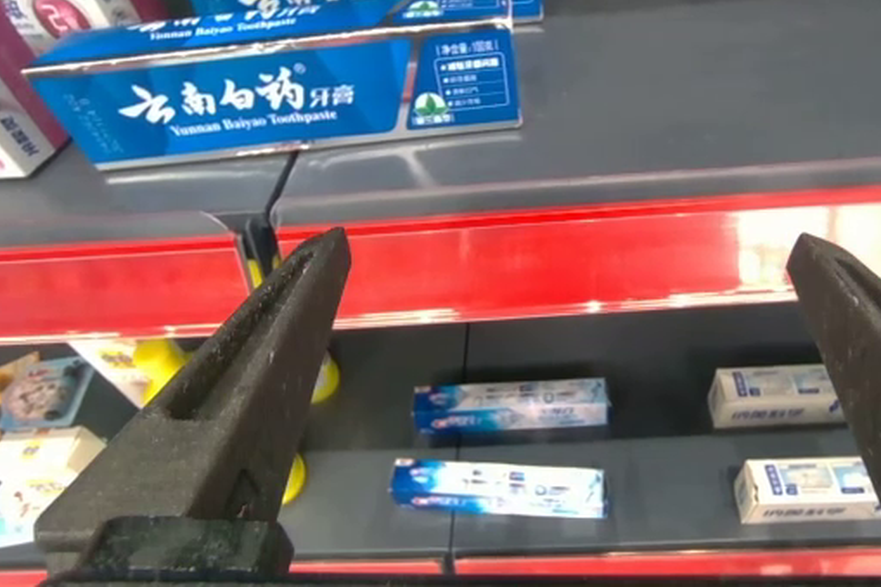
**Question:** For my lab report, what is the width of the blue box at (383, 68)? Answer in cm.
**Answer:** Roughly 5.0 centimeters.

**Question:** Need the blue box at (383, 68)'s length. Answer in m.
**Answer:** That's around 0.181 meters.

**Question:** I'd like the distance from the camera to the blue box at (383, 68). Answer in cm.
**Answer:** Approximately 21.4 centimeters.

